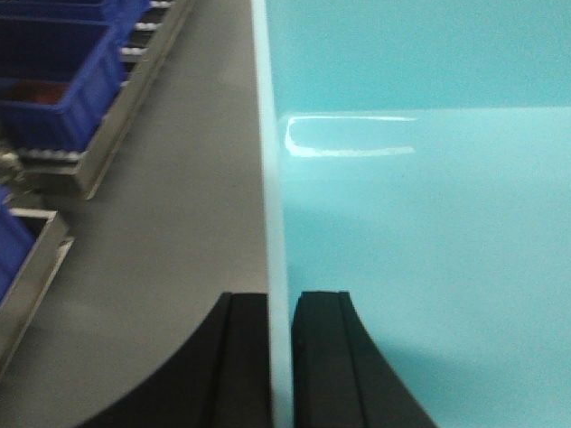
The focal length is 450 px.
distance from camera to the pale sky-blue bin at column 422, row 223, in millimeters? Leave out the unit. 210
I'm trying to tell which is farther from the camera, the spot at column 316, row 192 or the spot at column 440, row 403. spot at column 316, row 192
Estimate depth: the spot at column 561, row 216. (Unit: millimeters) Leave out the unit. 208
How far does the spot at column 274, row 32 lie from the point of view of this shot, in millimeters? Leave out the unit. 204
